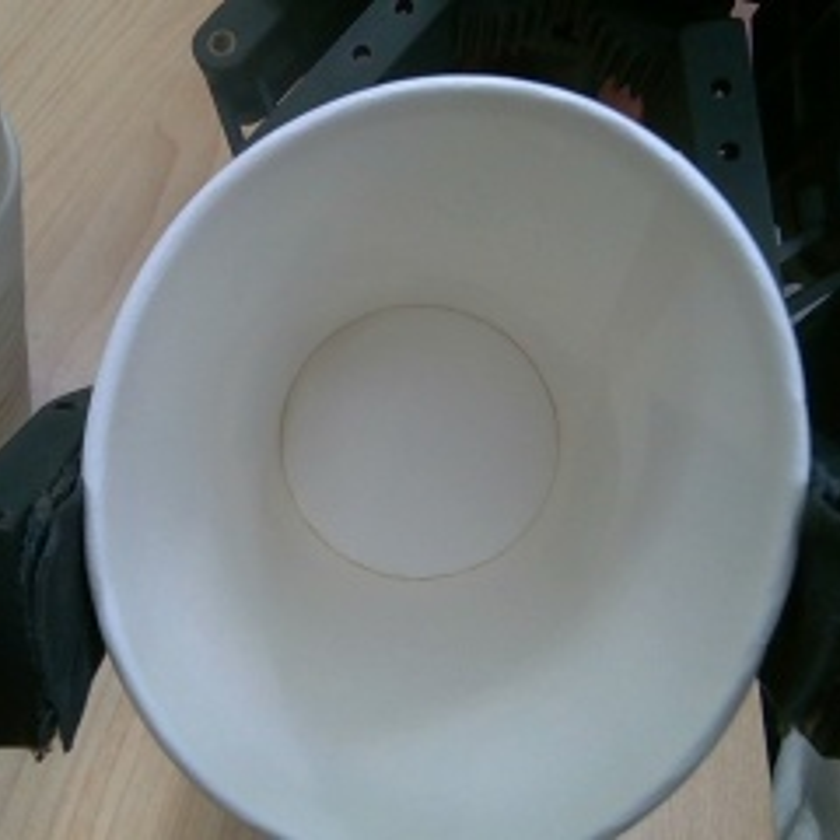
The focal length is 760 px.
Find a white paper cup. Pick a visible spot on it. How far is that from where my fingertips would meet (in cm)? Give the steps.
Where the fingertips would meet: pixel (389, 433), depth ≈ 11.2 cm
White paper cup: pixel (449, 435), depth ≈ 13.4 cm
Forward = object depth − fingertip depth = 13.4 − 11.2 = 2.2 cm
Right of the fingertips ≈ 1.3 cm
Down from the fingertips ≈ 0.1 cm
Distance = √(forward² + right² + down²) = √(2.2² + 1.3² + 0.1²) = 2.6 cm
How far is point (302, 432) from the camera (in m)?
0.139
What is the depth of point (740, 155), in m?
0.098
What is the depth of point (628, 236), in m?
0.086
